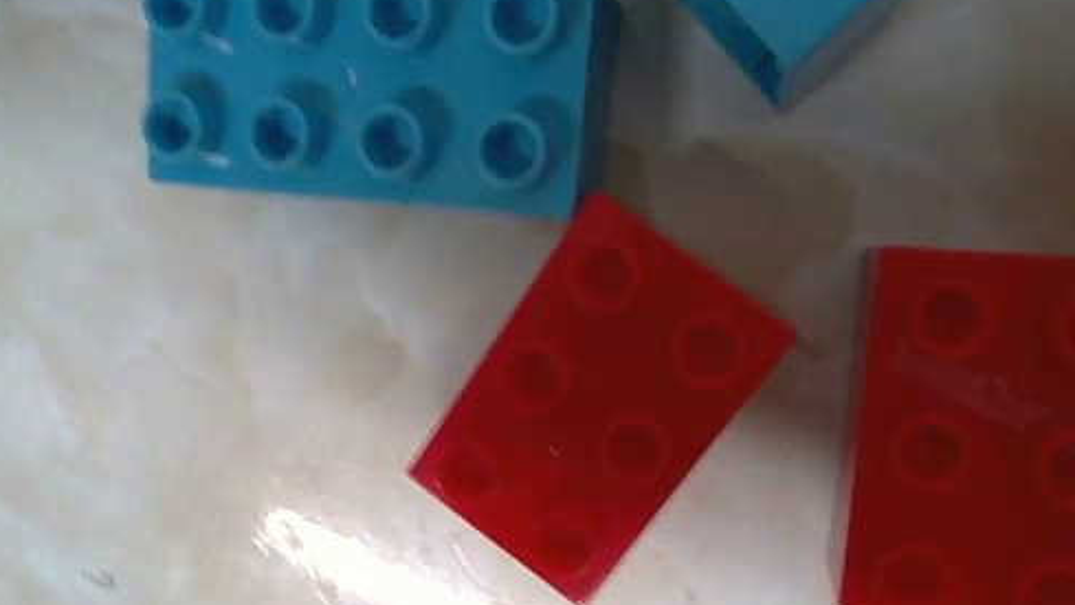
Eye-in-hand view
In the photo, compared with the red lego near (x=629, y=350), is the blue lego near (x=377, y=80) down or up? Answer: up
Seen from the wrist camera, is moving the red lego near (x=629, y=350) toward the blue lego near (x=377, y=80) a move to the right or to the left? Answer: left
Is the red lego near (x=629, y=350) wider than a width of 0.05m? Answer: nope
